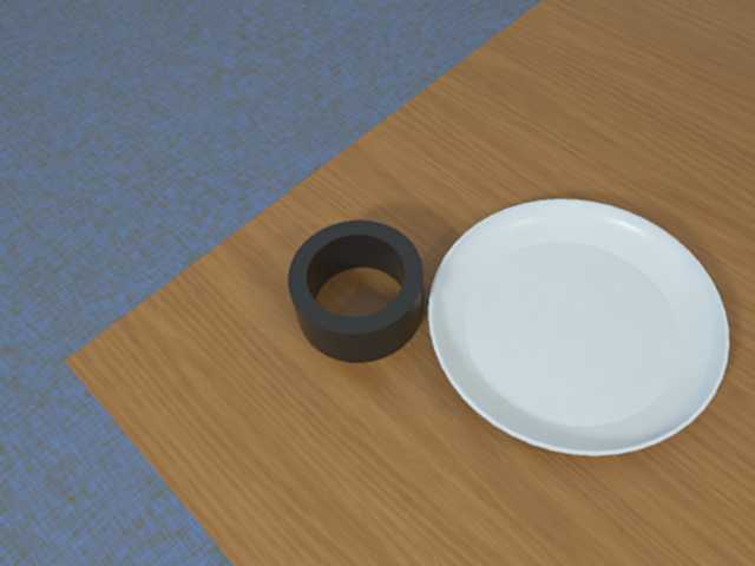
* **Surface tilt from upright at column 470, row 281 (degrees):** 67°
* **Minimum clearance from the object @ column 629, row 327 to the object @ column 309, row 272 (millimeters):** 5 millimeters
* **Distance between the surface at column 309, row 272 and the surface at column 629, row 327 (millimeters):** 255 millimeters
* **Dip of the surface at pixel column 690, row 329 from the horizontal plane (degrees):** 25°
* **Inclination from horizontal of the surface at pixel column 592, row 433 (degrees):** 25°
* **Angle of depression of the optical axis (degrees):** 57°
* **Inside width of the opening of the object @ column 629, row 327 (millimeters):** 219 millimeters
